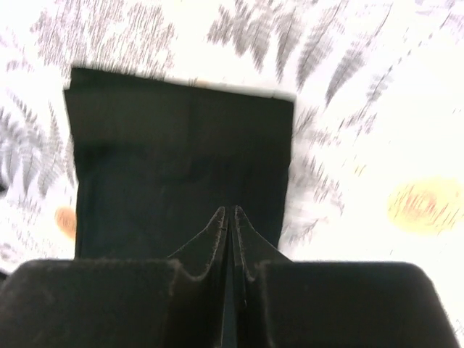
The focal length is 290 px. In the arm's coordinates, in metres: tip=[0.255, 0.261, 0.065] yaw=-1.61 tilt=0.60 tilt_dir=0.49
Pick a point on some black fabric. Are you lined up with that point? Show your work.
Black fabric: pixel (168, 152)
Spot straight below the gripper: (252, 182)
Offset right in the image ≈ -0.060 m
Offset up in the image ≈ 0.018 m
Image right, in the arm's axes = (cos(yaw), sin(yaw)) = (cos(-1.61), sin(-1.61)) = (-0.039, -0.999)
Image up, in the arm's axes = (-sin(yaw), cos(yaw)) = (0.999, -0.039)
Move = offset right × image right + offset up × image up = -0.060 × (-0.039, -0.999) + 0.018 × (0.999, -0.039) = (0.020, 0.059) m
Goal = tip + move = (0.255, 0.261) + (0.020, 0.059) = (0.275, 0.320) m
Distance to move = √(0.020² + 0.059²) = 0.062 m
Lined up (within 0.02 m)? 0.062 ≥ 0.02, so no
